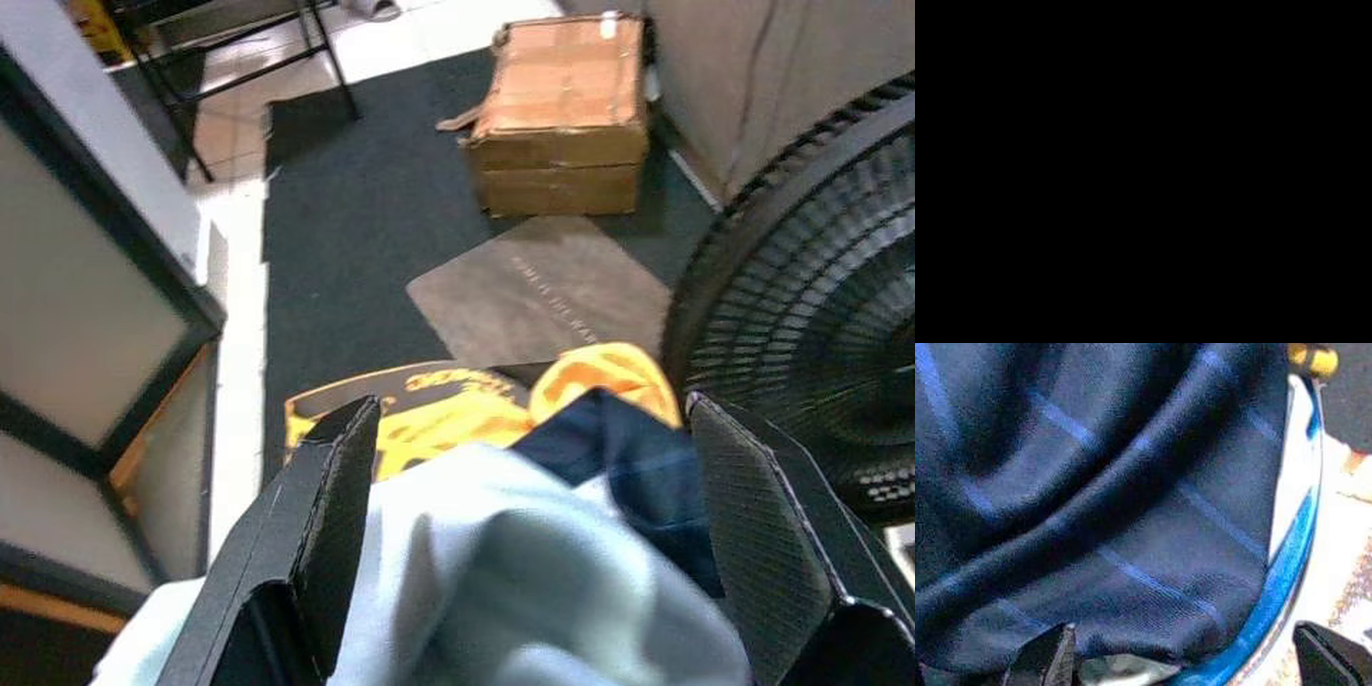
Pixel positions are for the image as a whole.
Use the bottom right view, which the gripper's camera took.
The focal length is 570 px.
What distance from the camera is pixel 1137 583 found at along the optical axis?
132 mm

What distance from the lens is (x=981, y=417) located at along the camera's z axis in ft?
0.349

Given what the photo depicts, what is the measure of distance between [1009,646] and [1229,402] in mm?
73

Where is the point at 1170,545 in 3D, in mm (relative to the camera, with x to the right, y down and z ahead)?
(6, 8, 135)

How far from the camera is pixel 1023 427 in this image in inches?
4.49

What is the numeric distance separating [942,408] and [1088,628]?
58 mm

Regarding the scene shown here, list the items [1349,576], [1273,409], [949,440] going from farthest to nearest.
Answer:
[1349,576], [1273,409], [949,440]

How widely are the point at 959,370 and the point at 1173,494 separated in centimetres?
5.4

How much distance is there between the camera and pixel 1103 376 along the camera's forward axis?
4.45 inches

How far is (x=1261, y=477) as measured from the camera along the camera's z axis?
0.137 metres

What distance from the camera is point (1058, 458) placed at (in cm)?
11.2

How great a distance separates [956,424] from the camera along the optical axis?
0.344 feet

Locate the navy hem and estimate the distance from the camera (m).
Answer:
[1099,560], 0.132 m

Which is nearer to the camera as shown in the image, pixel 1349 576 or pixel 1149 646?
pixel 1149 646

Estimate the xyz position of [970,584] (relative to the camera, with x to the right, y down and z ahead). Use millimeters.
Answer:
(-37, 15, 118)

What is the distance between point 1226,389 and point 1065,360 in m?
0.034

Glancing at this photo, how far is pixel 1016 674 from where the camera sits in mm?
88
